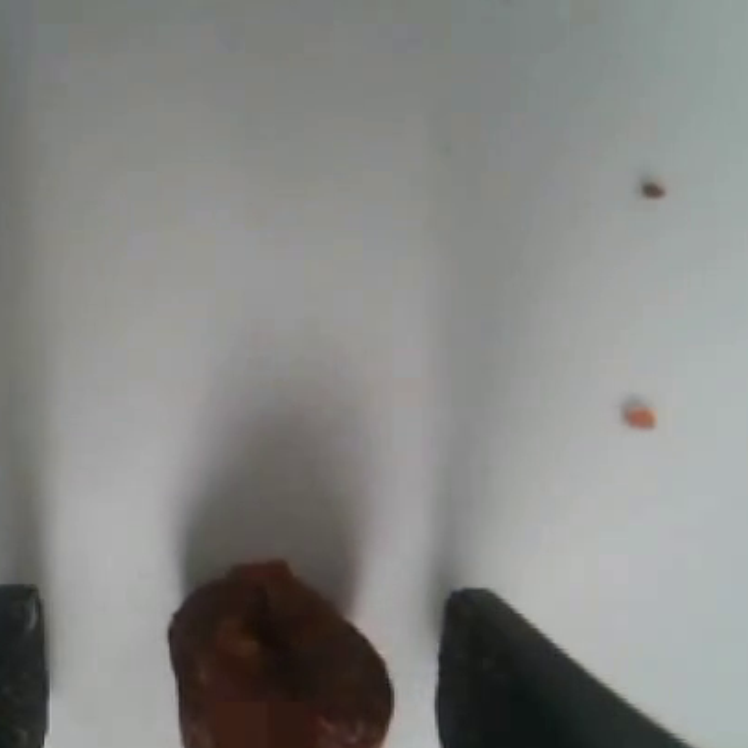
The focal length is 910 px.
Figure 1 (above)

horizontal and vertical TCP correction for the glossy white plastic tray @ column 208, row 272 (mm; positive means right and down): -4, -44
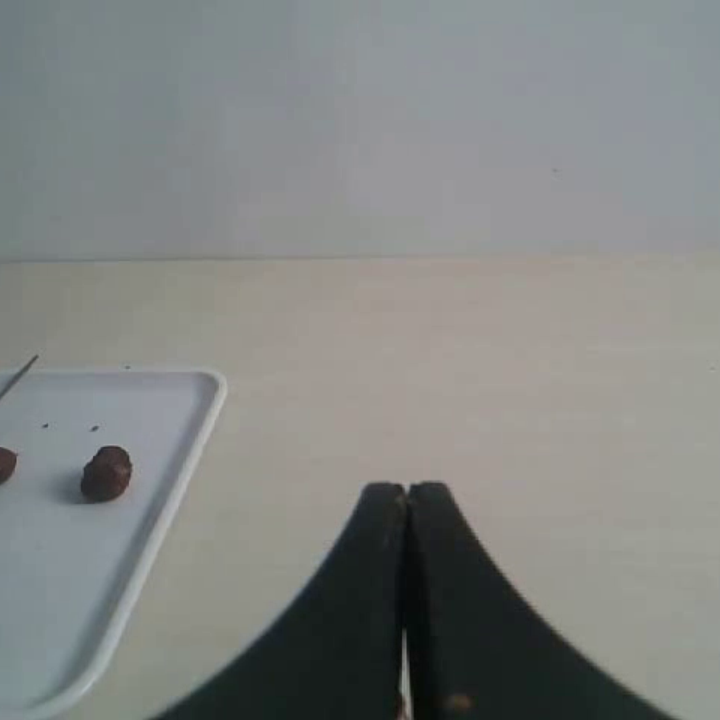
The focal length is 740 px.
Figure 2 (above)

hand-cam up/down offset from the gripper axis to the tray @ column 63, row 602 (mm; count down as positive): +173
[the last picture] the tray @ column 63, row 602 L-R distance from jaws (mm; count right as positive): -159
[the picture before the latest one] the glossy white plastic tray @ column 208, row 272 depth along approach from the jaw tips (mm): 27
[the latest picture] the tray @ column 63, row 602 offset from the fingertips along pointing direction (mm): 188
